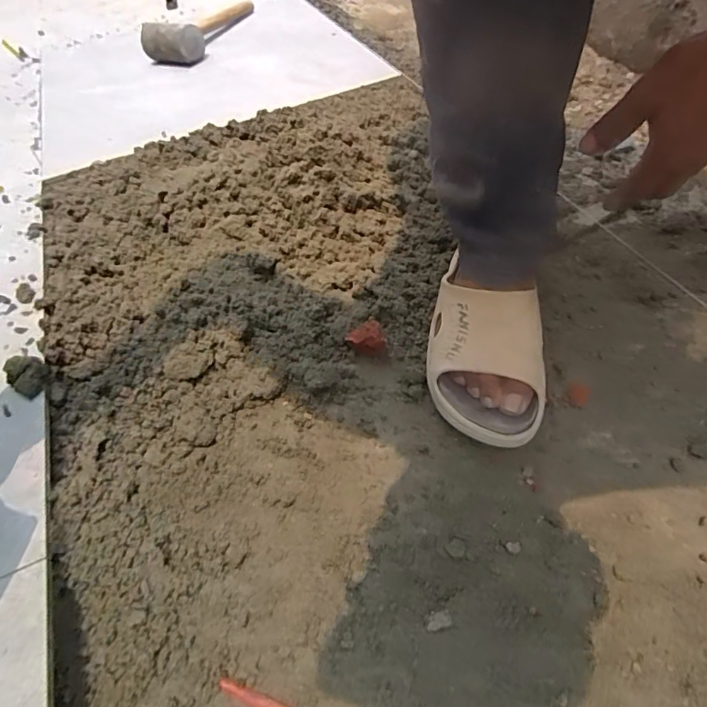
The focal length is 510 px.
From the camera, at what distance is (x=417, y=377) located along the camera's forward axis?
0.505 meters

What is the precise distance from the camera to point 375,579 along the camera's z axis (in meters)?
0.402

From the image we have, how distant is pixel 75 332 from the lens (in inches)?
21.59

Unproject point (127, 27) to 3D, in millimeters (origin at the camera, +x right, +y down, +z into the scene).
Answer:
(-514, -743, 1161)

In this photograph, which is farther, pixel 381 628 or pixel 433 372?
pixel 433 372

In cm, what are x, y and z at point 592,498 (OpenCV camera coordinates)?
(19.7, 11.9, 41.7)

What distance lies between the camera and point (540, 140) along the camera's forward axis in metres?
0.396

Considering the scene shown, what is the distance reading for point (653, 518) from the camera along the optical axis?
0.401 m

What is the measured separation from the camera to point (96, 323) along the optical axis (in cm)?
56.0

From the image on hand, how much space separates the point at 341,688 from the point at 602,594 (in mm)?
199

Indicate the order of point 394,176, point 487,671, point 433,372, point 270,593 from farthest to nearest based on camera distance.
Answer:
point 394,176 > point 433,372 > point 270,593 > point 487,671

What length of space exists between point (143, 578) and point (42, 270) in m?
0.405

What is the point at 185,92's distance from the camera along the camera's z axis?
91.6 cm

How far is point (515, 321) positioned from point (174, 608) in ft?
1.171

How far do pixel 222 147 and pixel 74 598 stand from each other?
59.7 cm

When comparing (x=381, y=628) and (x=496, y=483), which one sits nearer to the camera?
(x=381, y=628)

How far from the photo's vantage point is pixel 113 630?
0.387m

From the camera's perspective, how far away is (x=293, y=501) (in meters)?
0.454

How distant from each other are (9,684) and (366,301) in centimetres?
41.2

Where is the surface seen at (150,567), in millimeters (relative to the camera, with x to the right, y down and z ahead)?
(-155, 164, 412)

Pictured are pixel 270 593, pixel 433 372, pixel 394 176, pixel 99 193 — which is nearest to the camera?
pixel 270 593

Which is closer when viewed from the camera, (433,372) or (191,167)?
(433,372)

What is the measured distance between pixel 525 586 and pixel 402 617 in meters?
0.093
